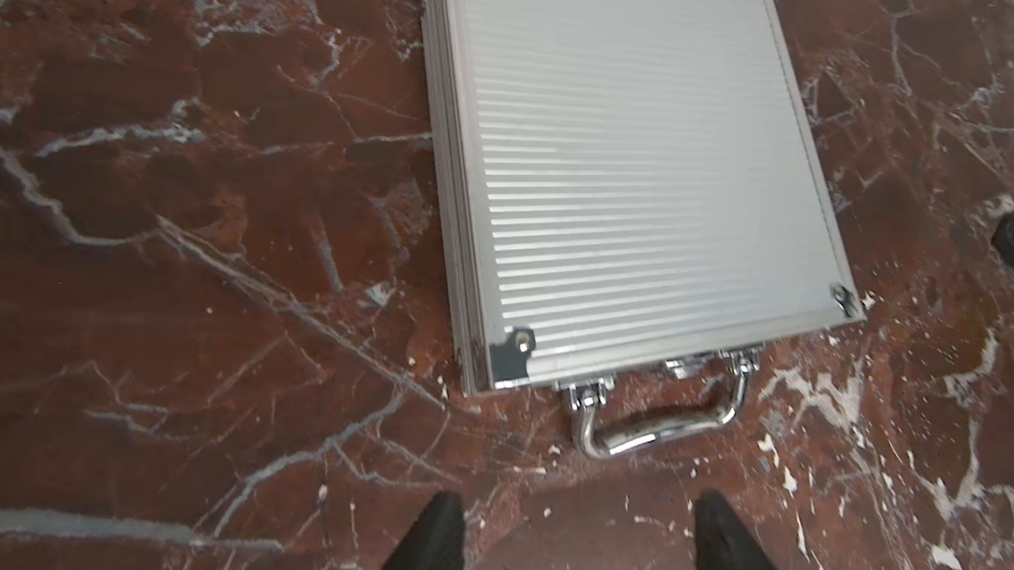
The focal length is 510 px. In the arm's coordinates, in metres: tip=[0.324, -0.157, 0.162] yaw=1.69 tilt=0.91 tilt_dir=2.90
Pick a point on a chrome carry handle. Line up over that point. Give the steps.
Chrome carry handle: pixel (601, 445)
Where the gripper would land: (432, 469)
Gap right in the image: about 0.080 m
Gap up in the image: about 0.009 m
Image right, in the arm's axes = (cos(yaw), sin(yaw)) = (cos(1.69), sin(1.69)) = (-0.119, 0.993)
Image up, in the arm's axes = (-sin(yaw), cos(yaw)) = (-0.993, -0.119)
Move = gap right * image right + gap up * image up = 0.080 * (-0.119, 0.993) + 0.009 * (-0.993, -0.119) = (-0.018, 0.078) m
New position = tip + move = (0.324, -0.157) + (-0.018, 0.078) = (0.306, -0.079) m
Distance to move = sqrt((-0.018)^2 + 0.078^2) = 0.080 m
Lined up to begin with (within 0.02 m)? 0.080 >= 0.02, so no
